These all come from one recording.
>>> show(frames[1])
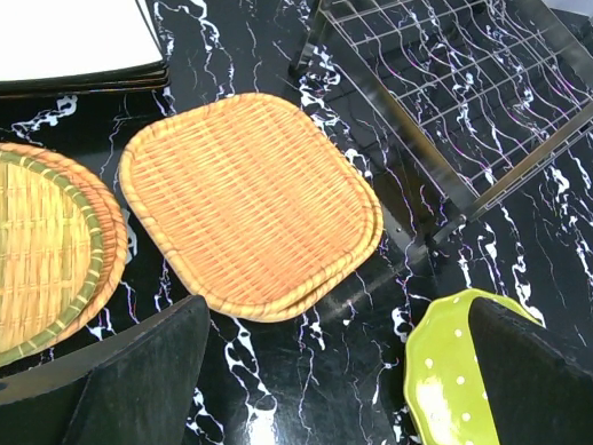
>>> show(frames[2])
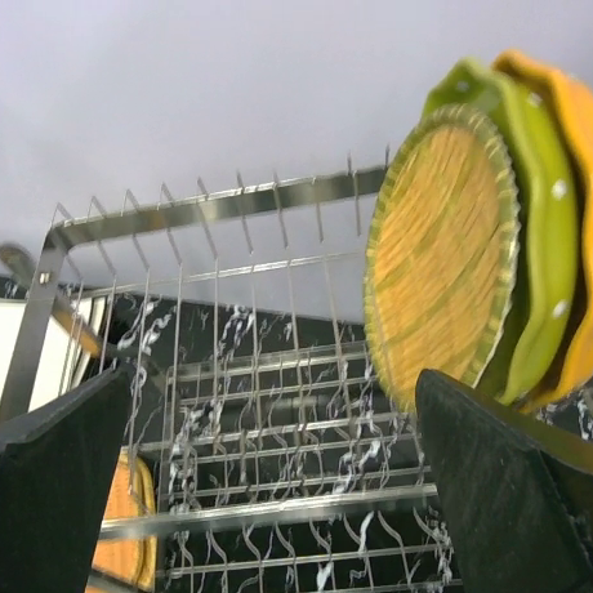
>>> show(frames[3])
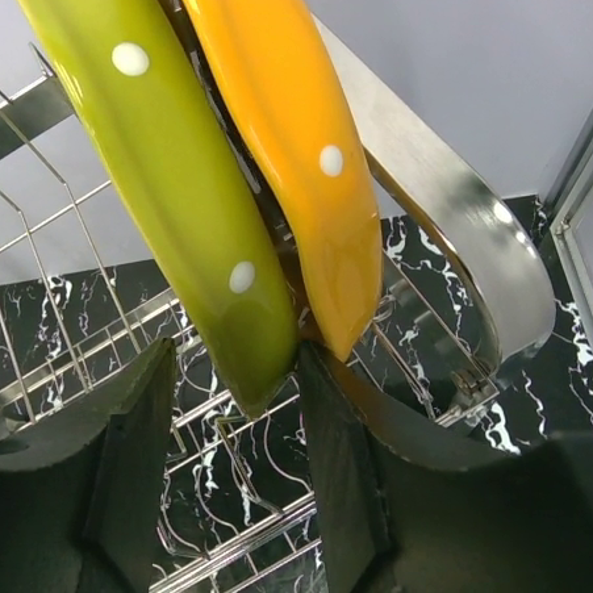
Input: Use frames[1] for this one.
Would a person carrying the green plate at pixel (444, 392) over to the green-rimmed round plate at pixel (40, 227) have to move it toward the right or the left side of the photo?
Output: left
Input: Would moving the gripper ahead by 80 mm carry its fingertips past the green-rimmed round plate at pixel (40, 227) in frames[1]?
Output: Nope
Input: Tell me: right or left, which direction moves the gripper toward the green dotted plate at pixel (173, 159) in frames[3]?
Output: left
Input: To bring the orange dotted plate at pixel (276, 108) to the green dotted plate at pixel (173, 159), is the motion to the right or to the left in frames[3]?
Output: left
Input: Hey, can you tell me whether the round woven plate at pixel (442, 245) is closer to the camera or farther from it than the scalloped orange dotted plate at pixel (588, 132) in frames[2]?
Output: farther
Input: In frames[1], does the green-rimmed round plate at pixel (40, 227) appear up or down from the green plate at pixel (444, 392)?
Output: up
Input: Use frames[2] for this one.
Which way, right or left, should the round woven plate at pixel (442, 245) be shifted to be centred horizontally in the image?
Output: left
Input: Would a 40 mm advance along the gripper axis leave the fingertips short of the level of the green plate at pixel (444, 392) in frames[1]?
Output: Yep
